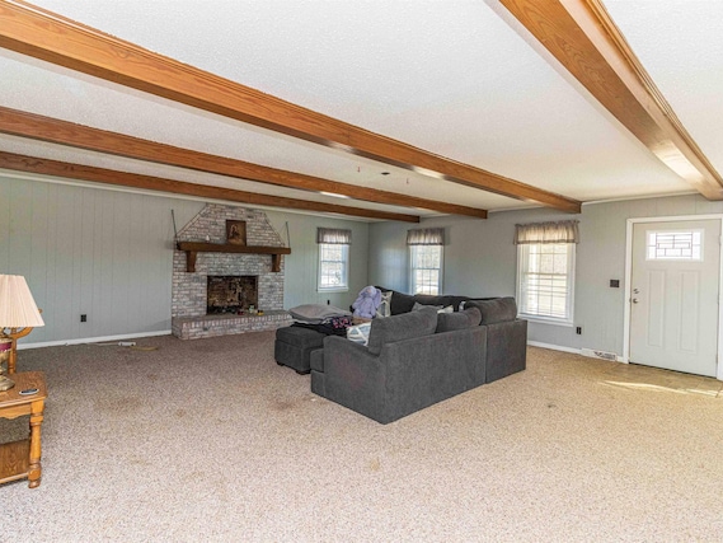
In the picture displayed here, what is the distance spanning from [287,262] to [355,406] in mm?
5136

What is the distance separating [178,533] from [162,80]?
89.6 inches

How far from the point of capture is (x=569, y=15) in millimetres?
1437

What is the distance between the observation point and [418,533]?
6.60 ft

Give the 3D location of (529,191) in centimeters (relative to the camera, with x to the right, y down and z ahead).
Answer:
(210, -101, 510)

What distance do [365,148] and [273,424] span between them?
2.34 meters

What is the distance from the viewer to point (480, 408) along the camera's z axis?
12.3 ft

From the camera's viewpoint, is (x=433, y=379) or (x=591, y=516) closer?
(x=591, y=516)

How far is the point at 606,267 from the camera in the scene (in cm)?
594

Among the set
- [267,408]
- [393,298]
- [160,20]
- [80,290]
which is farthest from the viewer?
[393,298]

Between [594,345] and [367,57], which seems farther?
[594,345]

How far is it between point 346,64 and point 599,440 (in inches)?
127

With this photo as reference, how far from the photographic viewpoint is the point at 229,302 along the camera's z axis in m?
7.55

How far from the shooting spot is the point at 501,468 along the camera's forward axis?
2.68 metres

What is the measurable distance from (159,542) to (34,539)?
585 mm

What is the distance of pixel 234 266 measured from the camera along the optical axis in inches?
294

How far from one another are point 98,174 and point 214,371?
2.65 meters

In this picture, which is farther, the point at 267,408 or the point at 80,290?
the point at 80,290

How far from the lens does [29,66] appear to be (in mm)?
2222

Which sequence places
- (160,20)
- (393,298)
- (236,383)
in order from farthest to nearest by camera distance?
(393,298) > (236,383) > (160,20)

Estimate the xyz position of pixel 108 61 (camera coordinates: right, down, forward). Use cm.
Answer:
(-120, -99, 186)

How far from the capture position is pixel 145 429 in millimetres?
3067

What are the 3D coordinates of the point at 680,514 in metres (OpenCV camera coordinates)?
(1.74, 1.33, 2.24)
